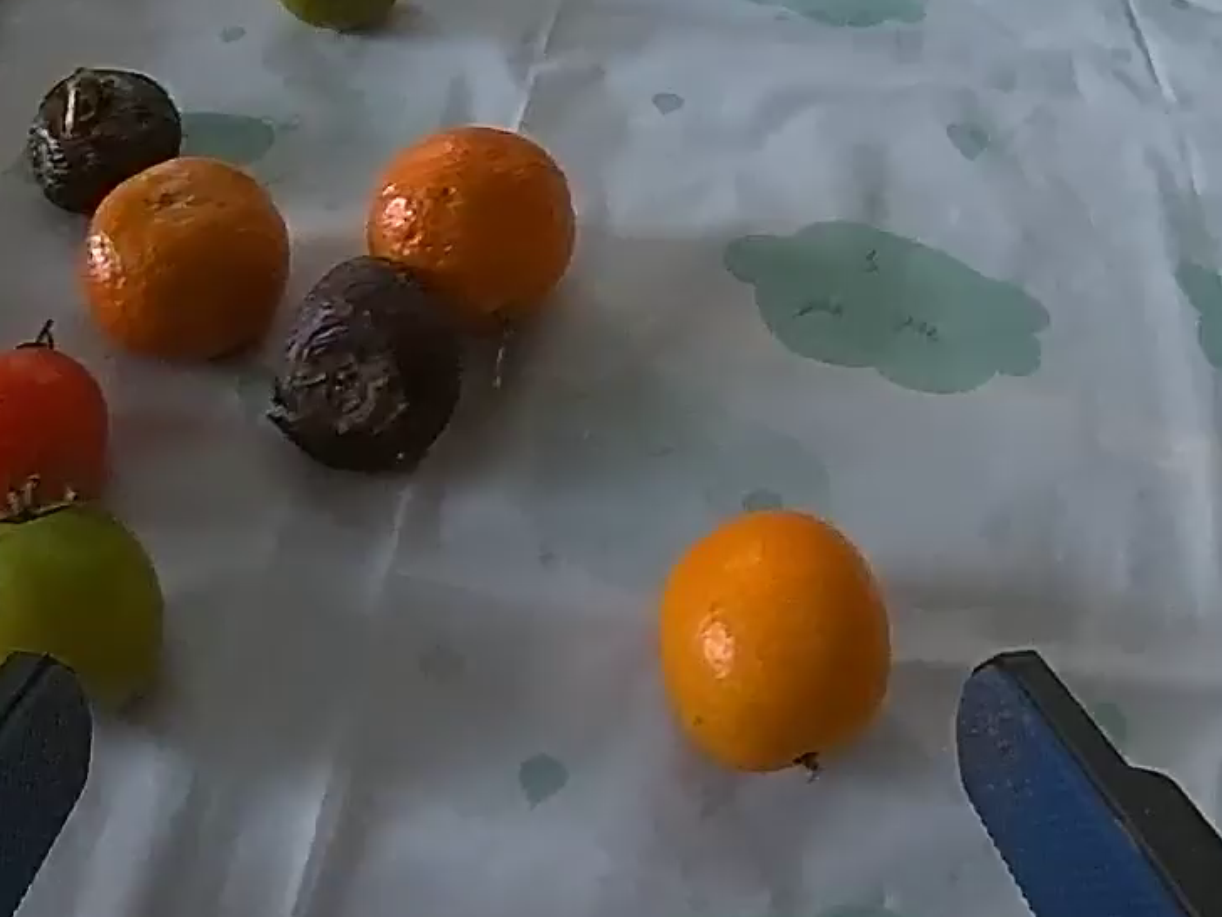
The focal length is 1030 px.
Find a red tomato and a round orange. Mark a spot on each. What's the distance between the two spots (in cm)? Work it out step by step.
Red tomato: pixel (31, 413), depth ≈ 17.0 cm
Round orange: pixel (190, 241), depth ≈ 18.7 cm
Difference in the image plane ≈ 4.1 cm
Depth difference = 18.7 - 17.0 = 1.7 cm
Distance = √(difference in the image plane² + depth difference²) = √(4.1² + 1.7²) = 4.4 cm
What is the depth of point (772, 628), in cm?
14.0
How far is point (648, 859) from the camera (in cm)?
14.8
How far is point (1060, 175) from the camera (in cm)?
23.6
